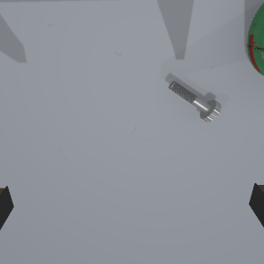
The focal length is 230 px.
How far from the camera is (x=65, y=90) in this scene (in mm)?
196

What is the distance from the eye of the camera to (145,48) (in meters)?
0.18

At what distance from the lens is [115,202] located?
25.6 centimetres

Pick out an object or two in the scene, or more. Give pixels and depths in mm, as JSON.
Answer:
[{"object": "bolt", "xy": [206, 108], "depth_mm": 192}]

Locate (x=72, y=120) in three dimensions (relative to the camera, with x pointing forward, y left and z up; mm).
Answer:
(209, 55, 11)

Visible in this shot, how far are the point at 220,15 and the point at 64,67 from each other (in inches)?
5.12

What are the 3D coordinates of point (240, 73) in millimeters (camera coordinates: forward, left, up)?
(192, -91, 50)

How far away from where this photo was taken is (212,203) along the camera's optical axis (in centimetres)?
25.9

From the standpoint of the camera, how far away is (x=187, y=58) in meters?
0.19

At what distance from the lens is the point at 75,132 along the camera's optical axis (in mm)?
215

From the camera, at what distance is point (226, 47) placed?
182 millimetres

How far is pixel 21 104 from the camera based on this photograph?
20.1cm
